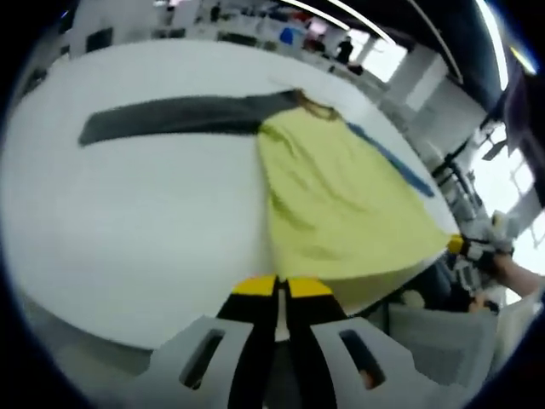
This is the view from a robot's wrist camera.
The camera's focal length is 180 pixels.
> What depth does the camera see the dark grey sleeve at (x=170, y=123) at? Reply in plain English.
Relative to the camera, the dark grey sleeve at (x=170, y=123) sits at a depth of 0.212 meters.
> Which has the larger depth value, the blue sleeve at (x=392, y=158) or the white table at (x=128, y=230)? Reply in plain English.
From the camera's viewpoint, the farther of the blue sleeve at (x=392, y=158) and the white table at (x=128, y=230) is the blue sleeve.
> Determine whether the point at (x=216, y=74) is located at a distance greater than 0.22 meters from the camera.
Yes.
> Please estimate how far the white table at (x=128, y=230) lies from the blue sleeve at (x=392, y=158). Reply in plain English.
Between the white table at (x=128, y=230) and the blue sleeve at (x=392, y=158), the distance is 0.596 meters.
> Depth of the point at (x=257, y=55) from the viewer? Reply in plain English.
The point at (x=257, y=55) sits 0.630 meters from the camera.
> how far away is the point at (x=390, y=101) from the camera in this shot
Reply in plain English.
The point at (x=390, y=101) is at a depth of 2.726 meters.
> depth of the point at (x=295, y=209)
Reply in plain English.
The camera sees the point at (x=295, y=209) at a depth of 0.195 meters.
> How far away from the viewer does the point at (x=232, y=178) sit? Reply in plain English.
The distance between the lens and the point at (x=232, y=178) is 0.204 meters.
